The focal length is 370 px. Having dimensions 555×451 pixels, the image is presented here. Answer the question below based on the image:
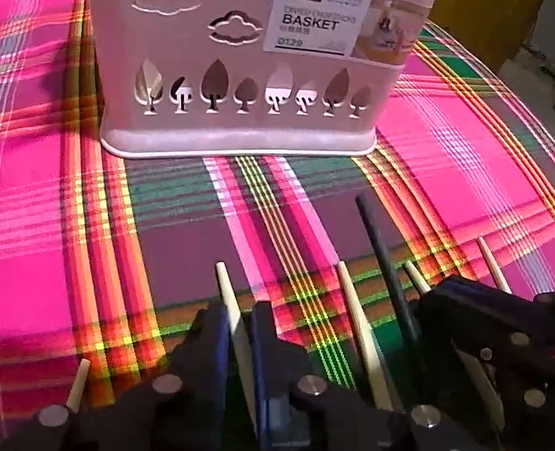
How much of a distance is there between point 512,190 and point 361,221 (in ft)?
0.427

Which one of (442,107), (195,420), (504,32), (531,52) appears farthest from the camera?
(531,52)

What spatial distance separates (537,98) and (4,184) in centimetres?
317.1

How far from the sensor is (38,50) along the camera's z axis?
19.7 centimetres

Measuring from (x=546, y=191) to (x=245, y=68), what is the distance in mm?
235

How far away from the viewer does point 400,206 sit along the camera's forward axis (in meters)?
0.176

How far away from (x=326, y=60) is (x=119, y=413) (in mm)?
145

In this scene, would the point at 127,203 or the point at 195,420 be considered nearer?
the point at 195,420

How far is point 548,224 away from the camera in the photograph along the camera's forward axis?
20.2 cm

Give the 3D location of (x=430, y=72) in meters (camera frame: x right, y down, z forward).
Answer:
(0.135, -0.129, 0.279)

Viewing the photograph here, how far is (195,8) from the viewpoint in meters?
0.112

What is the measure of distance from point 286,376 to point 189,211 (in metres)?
0.086

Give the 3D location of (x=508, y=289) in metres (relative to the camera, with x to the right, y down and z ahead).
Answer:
(0.118, 0.032, 0.159)

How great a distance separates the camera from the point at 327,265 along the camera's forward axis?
0.149m

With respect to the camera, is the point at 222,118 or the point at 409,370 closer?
the point at 409,370

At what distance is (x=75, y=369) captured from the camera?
4.07 inches

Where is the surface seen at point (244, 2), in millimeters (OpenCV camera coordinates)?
(-10, -79, 114)

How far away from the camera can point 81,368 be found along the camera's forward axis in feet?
0.339

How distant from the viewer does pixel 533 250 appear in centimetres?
18.5

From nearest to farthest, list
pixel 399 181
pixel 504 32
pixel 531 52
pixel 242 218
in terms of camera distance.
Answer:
pixel 242 218 → pixel 399 181 → pixel 504 32 → pixel 531 52

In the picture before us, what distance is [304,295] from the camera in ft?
0.457

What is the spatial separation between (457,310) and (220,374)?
9.1 centimetres

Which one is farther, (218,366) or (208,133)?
(208,133)
